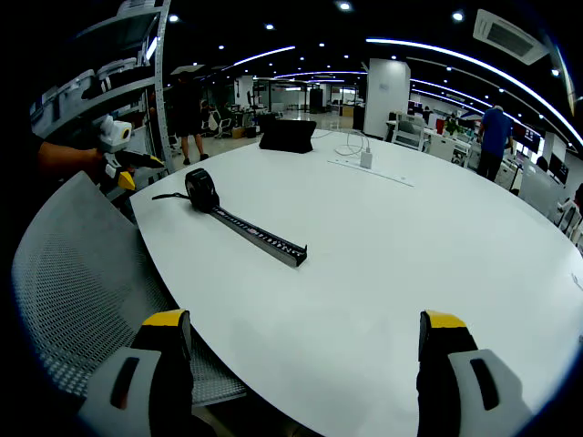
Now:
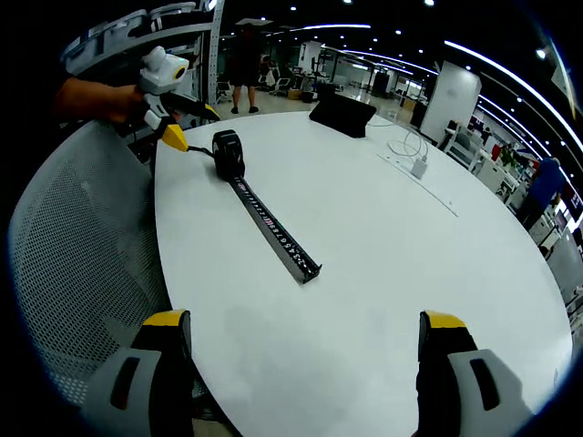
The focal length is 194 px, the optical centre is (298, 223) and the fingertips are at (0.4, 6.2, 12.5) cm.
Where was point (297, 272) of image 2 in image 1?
[289, 259]
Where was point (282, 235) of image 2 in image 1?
[267, 237]
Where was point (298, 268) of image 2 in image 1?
[289, 255]
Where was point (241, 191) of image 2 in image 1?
[222, 216]
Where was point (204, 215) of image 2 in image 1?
[196, 243]
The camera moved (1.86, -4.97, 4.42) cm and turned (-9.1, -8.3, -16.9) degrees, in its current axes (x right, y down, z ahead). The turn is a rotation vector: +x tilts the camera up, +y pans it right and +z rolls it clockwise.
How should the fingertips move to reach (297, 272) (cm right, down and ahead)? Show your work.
In image 1: (289, 259)
Lens distortion: small
With the camera's turn undone = (289, 259) rotated by (9.1, 8.3, 16.9) degrees = (311, 228)
Parallax in y = 228 - 272 = -44 px
Pixels from centre = 228 - 223 = 5 px
Depth = (focal length * move down - pixels from centre * move ahead) / parallax = (194 * (-4.97) - 5 * 4.42) / (-44) = (-964.18 - 22.1) / (-44) = -986.28 / (-44) = 22.4 cm
Right of the camera = (x - centre x) * depth / focal length = (297 - 298) * 22.4 / 194 = -0.1 cm
Down from the camera = (y - centre y) * depth / focal length = (272 - 223) * 22.4 / 194 = 5.7 cm
Offset = (right, down, depth) - fingertips = (-0.1, 5.7, 22.4) - (0.4, 6.2, 12.5) = (-0.5, -0.5, 9.9) cm
Would the fingertips close on that exact spot? no
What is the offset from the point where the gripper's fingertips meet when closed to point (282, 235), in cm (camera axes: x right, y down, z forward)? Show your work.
In image 1: (267, 237)
Lens distortion: small
With the camera's turn undone = (267, 237) rotated by (9.1, 8.3, 16.9) degrees = (297, 201)
Parallax in y = 201 - 235 = -34 px
Pixels from centre = 201 - 223 = -22 px
Depth = (focal length * move down - pixels from centre * move ahead) / parallax = (194 * (-4.97) - (-22) * 4.42) / (-34) = (-964.18 - (-97.24)) / (-34) = -866.94 / (-34) = 25.5 cm
Right of the camera = (x - centre x) * depth / focal length = (282 - 298) * 25.5 / 194 = -2.1 cm
Down from the camera = (y - centre y) * depth / focal length = (235 - 223) * 25.5 / 194 = 1.6 cm
Offset = (right, down, depth) - fingertips = (-2.1, 1.6, 25.5) - (0.4, 6.2, 12.5) = (-2.5, -4.6, 13.0) cm
Would the fingertips close on that exact spot? no
